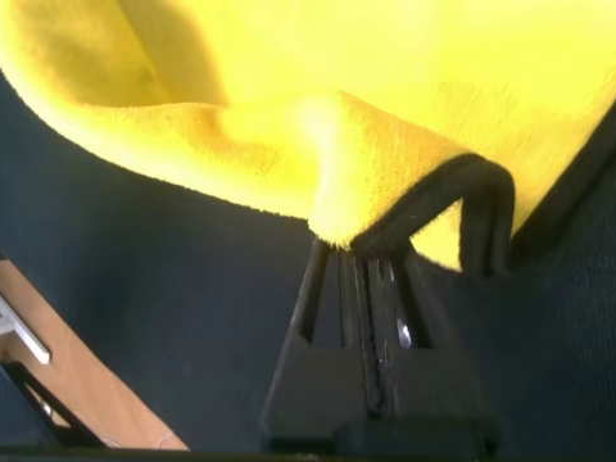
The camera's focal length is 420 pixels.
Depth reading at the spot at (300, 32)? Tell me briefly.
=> Close to 7.6 inches.
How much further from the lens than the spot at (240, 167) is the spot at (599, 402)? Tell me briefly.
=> 1.1 inches, approximately.
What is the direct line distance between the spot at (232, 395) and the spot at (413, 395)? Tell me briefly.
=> Around 9.0 inches.
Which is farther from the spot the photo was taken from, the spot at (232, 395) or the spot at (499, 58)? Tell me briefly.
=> The spot at (232, 395), by depth.
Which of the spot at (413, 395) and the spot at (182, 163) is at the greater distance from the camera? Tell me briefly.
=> The more distant is the spot at (182, 163).
